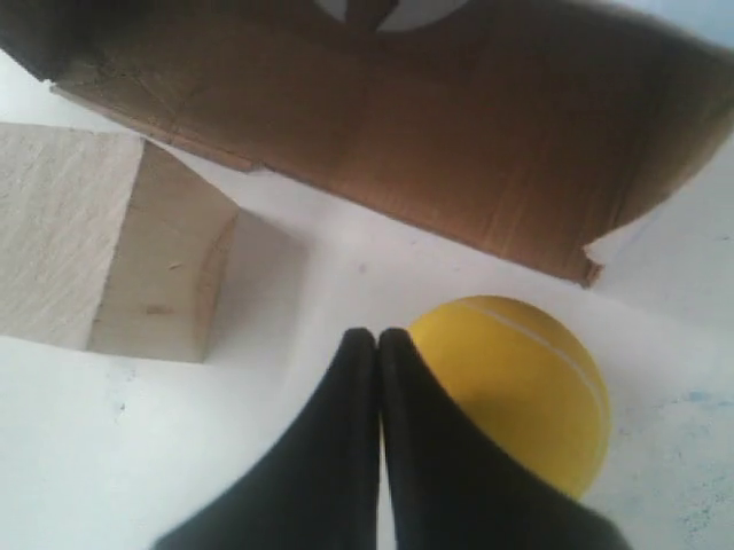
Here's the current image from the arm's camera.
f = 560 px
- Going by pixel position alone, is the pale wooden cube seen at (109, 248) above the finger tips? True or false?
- True.
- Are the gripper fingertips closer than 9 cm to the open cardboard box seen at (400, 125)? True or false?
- false
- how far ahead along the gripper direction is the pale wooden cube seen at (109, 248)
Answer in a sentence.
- The gripper's remaining advance to be level with the pale wooden cube seen at (109, 248) is 0.049 m.
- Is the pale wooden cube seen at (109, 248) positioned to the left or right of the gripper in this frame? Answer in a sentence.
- In the photo, the pale wooden cube seen at (109, 248) is found to the left of the gripper.
